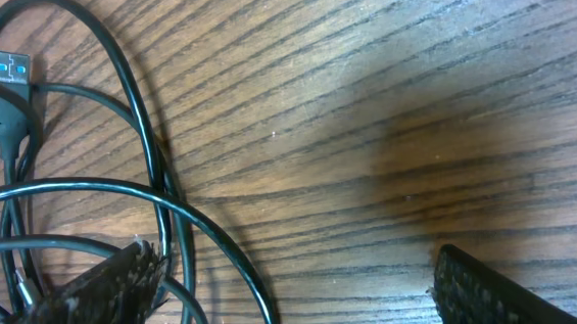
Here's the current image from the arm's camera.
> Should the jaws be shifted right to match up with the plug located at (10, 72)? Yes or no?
No
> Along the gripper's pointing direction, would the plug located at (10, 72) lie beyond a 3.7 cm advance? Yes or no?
Yes
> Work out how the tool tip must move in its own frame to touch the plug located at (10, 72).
Left 13.4 cm, up 3.6 cm, forward 7.7 cm
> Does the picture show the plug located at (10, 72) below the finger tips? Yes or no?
No
